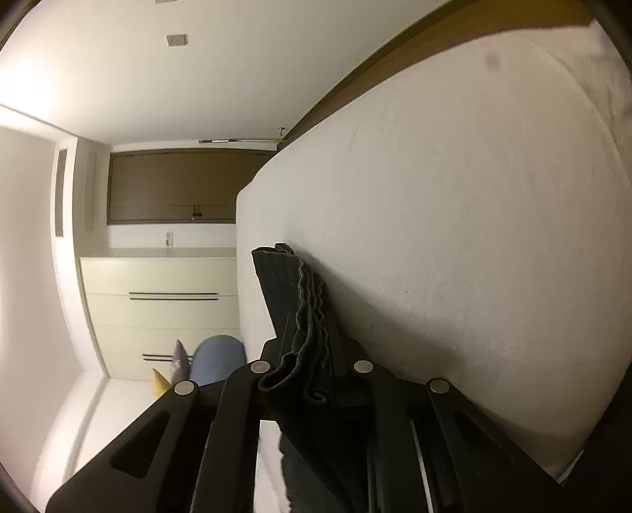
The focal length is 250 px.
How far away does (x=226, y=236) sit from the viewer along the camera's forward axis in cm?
320.1

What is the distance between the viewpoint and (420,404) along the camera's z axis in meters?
0.065

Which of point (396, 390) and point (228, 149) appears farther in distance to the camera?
point (228, 149)

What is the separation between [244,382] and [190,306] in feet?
10.353

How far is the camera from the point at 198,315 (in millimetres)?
2813

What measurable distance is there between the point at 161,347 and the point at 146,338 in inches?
9.00

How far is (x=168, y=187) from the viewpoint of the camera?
2.890m

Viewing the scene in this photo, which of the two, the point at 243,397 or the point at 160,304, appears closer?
the point at 243,397

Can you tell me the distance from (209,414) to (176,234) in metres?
3.481

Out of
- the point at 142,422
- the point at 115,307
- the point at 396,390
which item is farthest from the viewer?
the point at 115,307

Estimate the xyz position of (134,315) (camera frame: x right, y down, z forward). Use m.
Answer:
(-2.287, 0.734, 2.461)

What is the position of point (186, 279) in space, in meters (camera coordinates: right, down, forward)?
(-1.589, 0.274, 2.754)

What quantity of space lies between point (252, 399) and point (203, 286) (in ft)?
10.200

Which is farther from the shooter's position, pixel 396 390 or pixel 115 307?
pixel 115 307

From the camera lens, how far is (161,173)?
2.828 m

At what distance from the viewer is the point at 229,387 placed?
0.225 feet

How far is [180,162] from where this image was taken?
9.542ft

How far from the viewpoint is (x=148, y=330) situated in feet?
8.356

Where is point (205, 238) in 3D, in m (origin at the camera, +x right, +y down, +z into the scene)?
(-1.488, -0.241, 3.113)

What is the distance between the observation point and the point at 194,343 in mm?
2785

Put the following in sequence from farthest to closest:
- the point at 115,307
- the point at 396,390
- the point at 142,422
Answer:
the point at 115,307 → the point at 396,390 → the point at 142,422

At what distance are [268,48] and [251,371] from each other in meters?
1.768

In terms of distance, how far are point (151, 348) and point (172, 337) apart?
36.3cm
